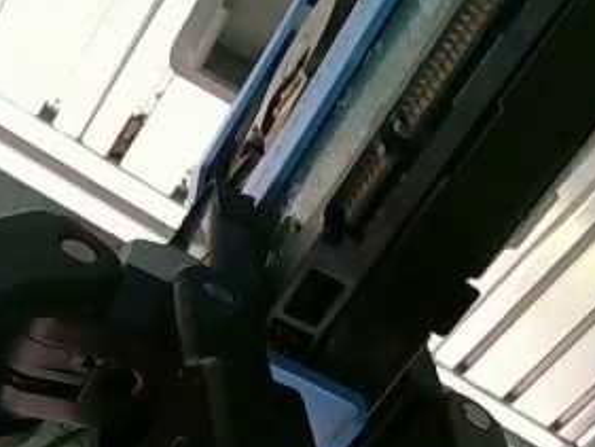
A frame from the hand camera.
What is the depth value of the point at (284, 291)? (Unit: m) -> 0.125 m
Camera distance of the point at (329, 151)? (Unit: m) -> 0.138 m
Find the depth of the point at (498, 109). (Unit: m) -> 0.115 m
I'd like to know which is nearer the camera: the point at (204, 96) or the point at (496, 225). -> the point at (496, 225)
